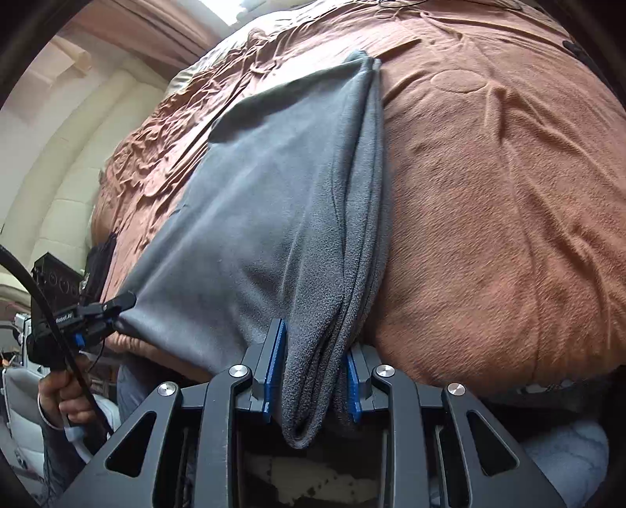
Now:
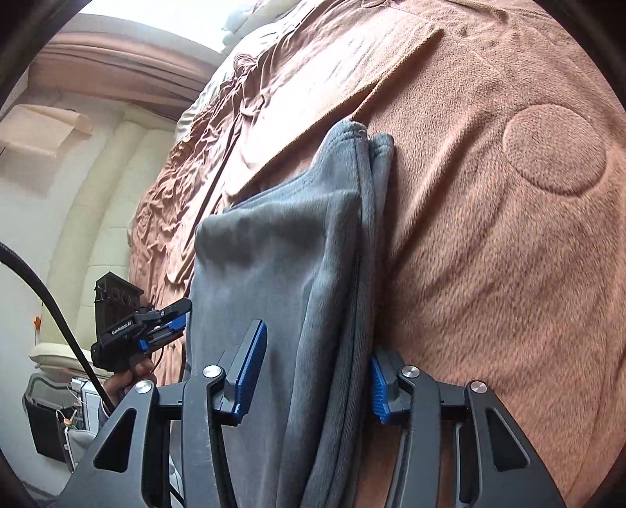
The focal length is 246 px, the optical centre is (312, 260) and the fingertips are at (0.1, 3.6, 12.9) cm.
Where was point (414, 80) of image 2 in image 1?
[394, 59]
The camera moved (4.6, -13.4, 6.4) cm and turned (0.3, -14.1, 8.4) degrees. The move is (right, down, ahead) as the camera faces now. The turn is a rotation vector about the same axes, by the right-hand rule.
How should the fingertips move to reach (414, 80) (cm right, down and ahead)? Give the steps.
Match in image 1: (394, 59)
Lens distortion: too large to triangulate
Estimated depth ≈ 11.7 cm
Right of the camera ≈ 6.6 cm
Down from the camera ≈ -11.8 cm
Offset = (right, down, depth) − fingertips = (6.6, -11.8, 11.7) − (0.1, 3.6, 12.9) = (6.5, -15.4, -1.2) cm
If I closed now, would that point be between the fingertips? no
